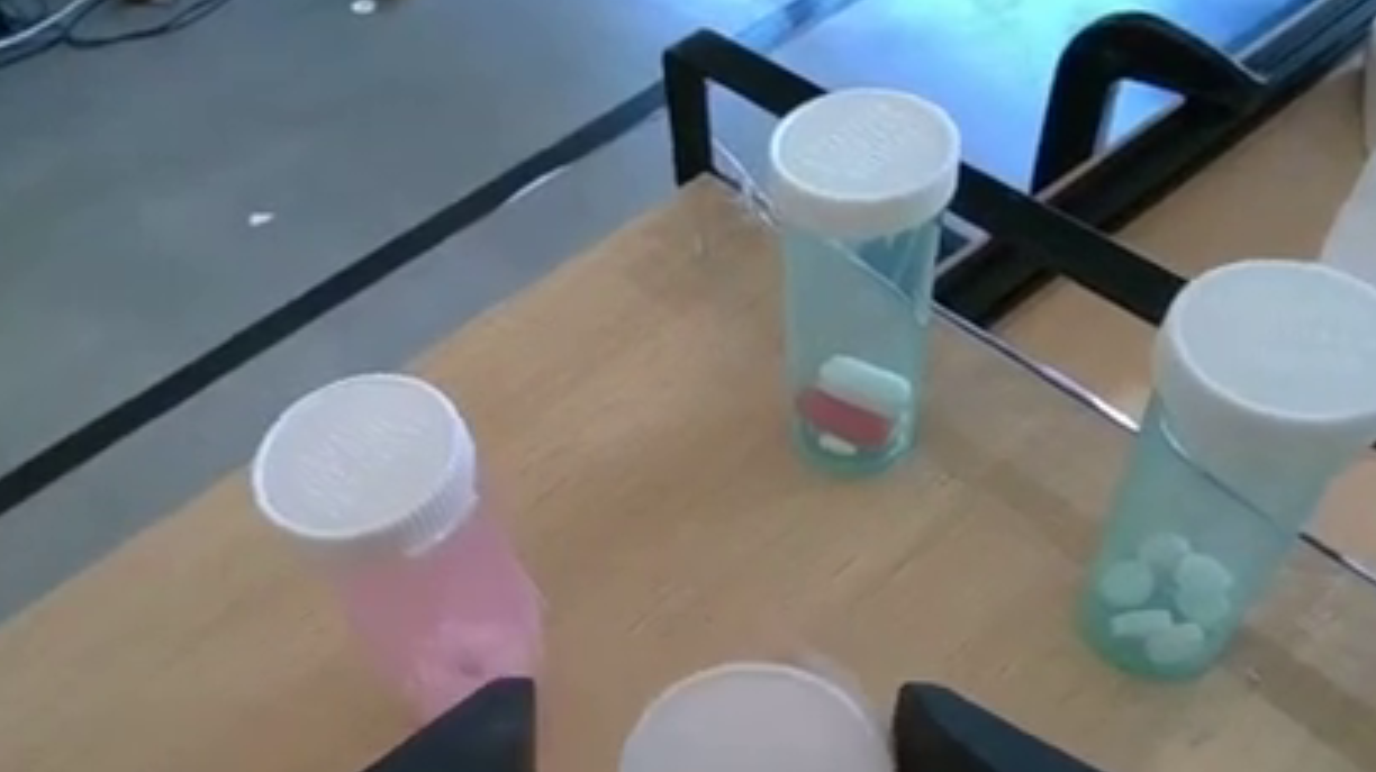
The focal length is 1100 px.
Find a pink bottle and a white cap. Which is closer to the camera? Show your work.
Pink bottle: pixel (757, 770), depth ≈ 10.4 cm
White cap: pixel (868, 146), depth ≈ 15.8 cm
Depths: 10.4 < 15.8
Closer to the camera: pink bottle
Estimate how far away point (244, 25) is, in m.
2.39
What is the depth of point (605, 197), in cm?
188.7
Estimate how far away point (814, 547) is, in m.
0.19
